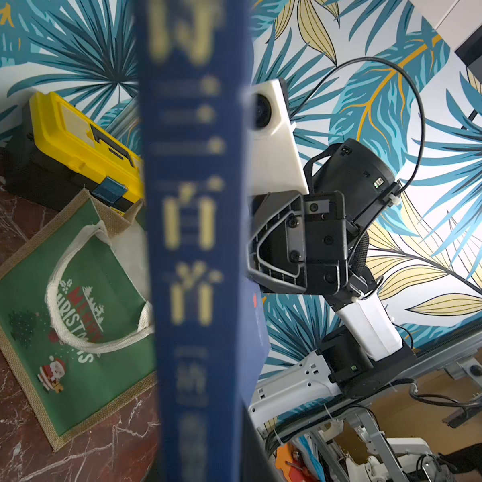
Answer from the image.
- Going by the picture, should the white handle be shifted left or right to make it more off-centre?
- left
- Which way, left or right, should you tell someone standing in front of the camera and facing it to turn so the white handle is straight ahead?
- right
